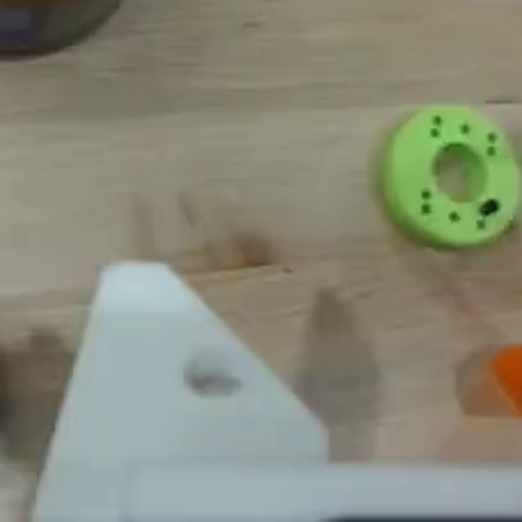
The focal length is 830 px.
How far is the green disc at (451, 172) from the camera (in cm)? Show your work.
Physical size ≈ 8.7 cm
Edge pixels: (451, 106), (451, 246)
Size in pixels = 246 - 106 = 140 px
Depth = focal length * physical size / size in pixels = 830 * 8.7 / 140 = 51.6 cm
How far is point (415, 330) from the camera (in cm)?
49.1
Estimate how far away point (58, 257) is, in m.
0.431
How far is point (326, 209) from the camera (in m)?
0.491
